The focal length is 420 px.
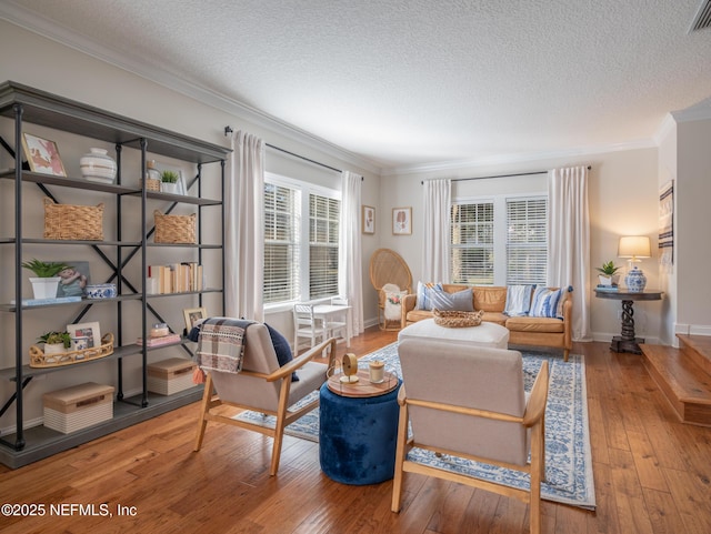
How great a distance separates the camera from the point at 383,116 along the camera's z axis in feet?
15.0

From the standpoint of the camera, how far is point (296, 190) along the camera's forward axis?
5391 mm

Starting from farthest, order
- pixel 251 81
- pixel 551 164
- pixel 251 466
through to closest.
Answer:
pixel 551 164
pixel 251 81
pixel 251 466

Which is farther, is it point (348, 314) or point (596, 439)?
point (348, 314)

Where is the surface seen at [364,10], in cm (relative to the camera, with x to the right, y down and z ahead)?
(6, -160, 260)

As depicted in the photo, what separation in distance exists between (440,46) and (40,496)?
11.9 ft

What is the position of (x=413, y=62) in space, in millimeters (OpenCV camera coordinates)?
(460, -1613, 3299)

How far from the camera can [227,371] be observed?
2.35 m

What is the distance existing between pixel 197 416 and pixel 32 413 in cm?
102

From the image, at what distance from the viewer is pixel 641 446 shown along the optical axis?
2617 mm

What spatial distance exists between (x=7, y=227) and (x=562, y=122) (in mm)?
5220

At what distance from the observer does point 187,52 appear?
10.4 feet

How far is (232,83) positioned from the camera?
372 cm

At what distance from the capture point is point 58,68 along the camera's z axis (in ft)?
9.46

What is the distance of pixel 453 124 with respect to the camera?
4875mm

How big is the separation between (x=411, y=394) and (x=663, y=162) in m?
5.22

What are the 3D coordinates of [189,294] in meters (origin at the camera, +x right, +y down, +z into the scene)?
(-1.50, 0.25, 3.78)

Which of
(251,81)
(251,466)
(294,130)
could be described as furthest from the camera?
(294,130)

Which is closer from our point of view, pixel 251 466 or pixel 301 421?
pixel 251 466

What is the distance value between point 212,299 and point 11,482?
208 centimetres

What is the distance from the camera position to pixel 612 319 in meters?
5.78

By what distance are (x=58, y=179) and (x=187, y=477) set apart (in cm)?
197

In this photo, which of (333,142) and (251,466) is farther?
(333,142)
